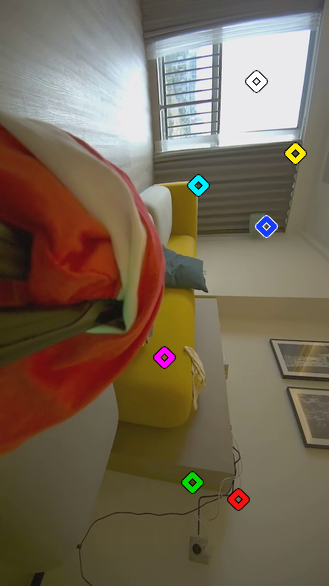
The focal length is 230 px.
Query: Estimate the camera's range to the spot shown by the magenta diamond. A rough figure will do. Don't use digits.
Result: One hundred fifteen centimetres.
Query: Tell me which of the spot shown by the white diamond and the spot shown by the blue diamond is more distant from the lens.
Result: The spot shown by the blue diamond.
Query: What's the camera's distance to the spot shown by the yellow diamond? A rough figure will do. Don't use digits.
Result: Two hundred eighty-three centimetres.
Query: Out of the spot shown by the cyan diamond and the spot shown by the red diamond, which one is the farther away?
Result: The spot shown by the cyan diamond.
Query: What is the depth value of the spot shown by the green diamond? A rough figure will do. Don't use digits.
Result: Ninety-nine centimetres.
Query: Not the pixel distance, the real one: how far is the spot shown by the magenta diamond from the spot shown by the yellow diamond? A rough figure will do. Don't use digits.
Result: Three hundred seventeen centimetres.
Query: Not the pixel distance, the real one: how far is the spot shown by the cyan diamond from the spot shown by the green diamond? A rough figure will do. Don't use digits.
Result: Three hundred twenty-seven centimetres.
